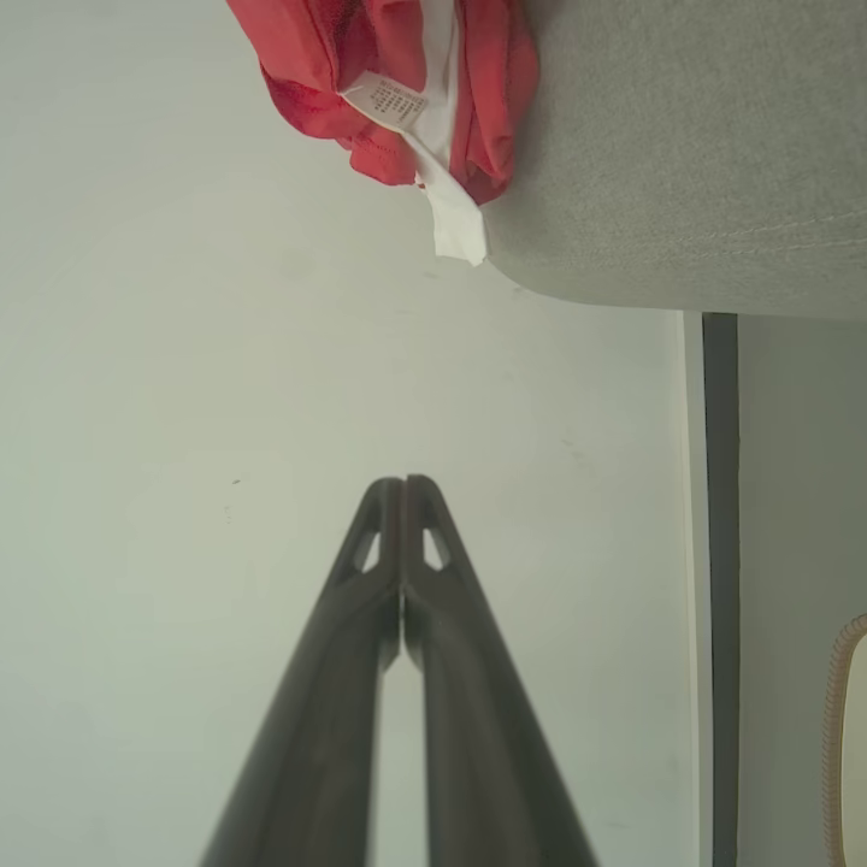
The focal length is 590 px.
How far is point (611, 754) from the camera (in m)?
0.78
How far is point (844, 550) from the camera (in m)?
0.52
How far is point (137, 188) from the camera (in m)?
0.53
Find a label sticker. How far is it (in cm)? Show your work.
Pixel: (389, 104)
Edges: (353, 85), (416, 117)
Apparent size = √((416 - 353)² + (117 - 85)²) = 71 px
Actual size ≈ 2.7 cm
Distance = focal length · actual size / apparent size = 590 · 2.7 / 71 = 22.4 cm
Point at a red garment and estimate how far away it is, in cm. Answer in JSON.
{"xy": [330, 37], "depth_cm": 21.1}
